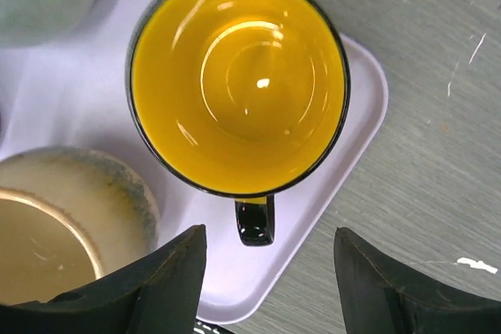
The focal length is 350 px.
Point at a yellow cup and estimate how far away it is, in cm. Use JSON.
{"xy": [238, 74], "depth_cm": 21.1}
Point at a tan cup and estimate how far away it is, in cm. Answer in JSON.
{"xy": [78, 215], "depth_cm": 16.0}
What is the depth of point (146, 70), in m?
0.141
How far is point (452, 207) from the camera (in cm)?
23.9
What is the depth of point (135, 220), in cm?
18.6
